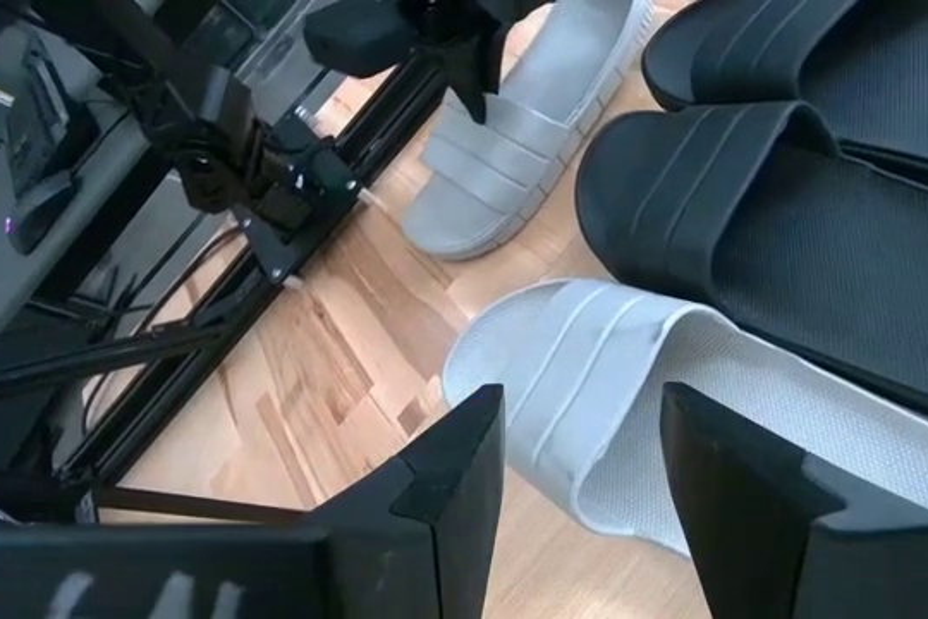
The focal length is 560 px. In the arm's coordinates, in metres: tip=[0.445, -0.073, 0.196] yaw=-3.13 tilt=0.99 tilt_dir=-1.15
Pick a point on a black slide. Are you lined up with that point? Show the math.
Black slide: pixel (897, 281)
Going straight down, the gripper lands at: (742, 508)
Error right in the image ≈ 0.072 m
Error up in the image ≈ 0.075 m
Image right, in the arm's axes = (cos(yaw), sin(yaw)) = (cos(-3.13), sin(-3.13)) = (-1.000, -0.012)
Image up, in the arm's axes = (-sin(yaw), cos(yaw)) = (0.012, -1.000)
Move = error right * image right + error up * image up = 0.072 * (-1.000, -0.012) + 0.075 * (0.012, -1.000) = (-0.071, -0.076) m
Goal = tip + move = (0.445, -0.073) + (-0.071, -0.076) = (0.374, -0.149) m
Distance to move = sqrt((-0.071)^2 + (-0.076)^2) = 0.104 m
Lined up (within 0.02 m)? 0.104 >= 0.02, so no
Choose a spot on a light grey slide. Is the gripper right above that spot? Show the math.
Light grey slide: pixel (581, 343)
Going straight down, the gripper lands at: (742, 508)
Error right in the image ≈ -0.043 m
Error up in the image ≈ 0.062 m
Image right, in the arm's axes = (cos(yaw), sin(yaw)) = (cos(-3.13), sin(-3.13)) = (-1.000, -0.012)
Image up, in the arm's axes = (-sin(yaw), cos(yaw)) = (0.012, -1.000)
Move = error right * image right + error up * image up = -0.043 * (-1.000, -0.012) + 0.062 * (0.012, -1.000) = (0.044, -0.061) m
Goal = tip + move = (0.445, -0.073) + (0.044, -0.061) = (0.489, -0.134) m
Distance to move = sqrt(0.044^2 + (-0.061)^2) = 0.075 m
Lined up (within 0.02 m)? 0.075 >= 0.02, so no
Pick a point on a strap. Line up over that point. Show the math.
Strap: pixel (760, 42)
Going straight down, the gripper lands at: (742, 508)
Error right in the image ≈ 0.050 m
Error up in the image ≈ 0.184 m
Image right, in the arm's axes = (cos(yaw), sin(yaw)) = (cos(-3.13), sin(-3.13)) = (-1.000, -0.012)
Image up, in the arm's axes = (-sin(yaw), cos(yaw)) = (0.012, -1.000)
Move = error right * image right + error up * image up = 0.050 * (-1.000, -0.012) + 0.184 * (0.012, -1.000) = (-0.048, -0.185) m
Goal = tip + move = (0.445, -0.073) + (-0.048, -0.185) = (0.397, -0.258) m
Distance to move = sqrt((-0.048)^2 + (-0.185)^2) = 0.191 m
Lined up before moving (within 0.02 m)? 0.191 >= 0.02, so no
